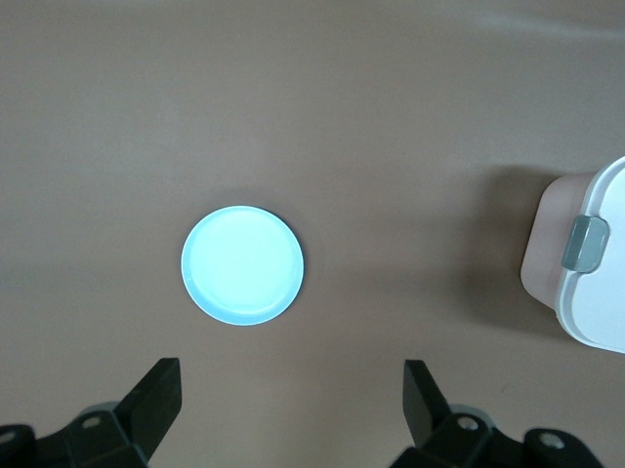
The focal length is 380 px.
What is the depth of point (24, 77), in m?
0.55
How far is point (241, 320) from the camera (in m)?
0.59
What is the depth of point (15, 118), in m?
0.56
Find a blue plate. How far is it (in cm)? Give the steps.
Pixel: (241, 253)
Edges: (182, 265), (303, 265)
Size in the image = 303 - 182 = 121 px
Real size ≈ 18.5 cm
Distance = focal length * real size / size in the image = 380 * 18.5 / 121 = 58.1 cm
